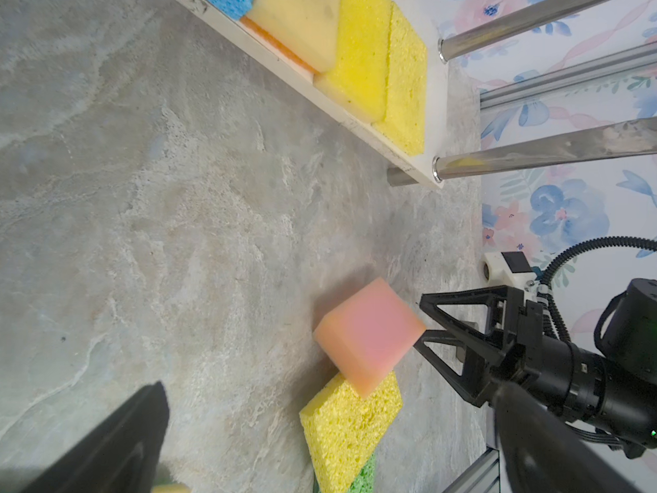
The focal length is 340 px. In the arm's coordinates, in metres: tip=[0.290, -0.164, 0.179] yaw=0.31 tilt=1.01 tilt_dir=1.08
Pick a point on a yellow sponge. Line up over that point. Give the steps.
Yellow sponge: pixel (346, 422)
Spot straight below the gripper: (111, 332)
Error right in the image ≈ 0.183 m
Error up in the image ≈ -0.092 m
Image right, in the arm's axes = (cos(yaw), sin(yaw)) = (cos(0.31), sin(0.31)) = (0.952, 0.305)
Image up, in the arm's axes = (-sin(yaw), cos(yaw)) = (-0.305, 0.952)
Move = error right · image right + error up · image up = 0.183 · (0.952, 0.305) + (-0.092) · (-0.305, 0.952) = (0.202, -0.032) m
Goal = tip + move = (0.290, -0.164) + (0.202, -0.032) = (0.492, -0.196) m
Length of the move = √(0.202² + (-0.032)²) = 0.205 m
Lined up to begin with (within 0.02 m)? 0.205 ≥ 0.02, so no
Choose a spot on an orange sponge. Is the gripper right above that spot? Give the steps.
Orange sponge: pixel (370, 328)
Spot straight below the gripper: (111, 332)
Error right in the image ≈ 0.207 m
Error up in the image ≈ -0.020 m
Image right, in the arm's axes = (cos(yaw), sin(yaw)) = (cos(0.31), sin(0.31)) = (0.952, 0.305)
Image up, in the arm's axes = (-sin(yaw), cos(yaw)) = (-0.305, 0.952)
Move = error right · image right + error up · image up = 0.207 · (0.952, 0.305) + (-0.020) · (-0.305, 0.952) = (0.203, 0.044) m
Goal = tip + move = (0.290, -0.164) + (0.203, 0.044) = (0.493, -0.120) m
Length of the move = √(0.203² + 0.044²) = 0.208 m
Lined up (within 0.02 m)? 0.208 ≥ 0.02, so no
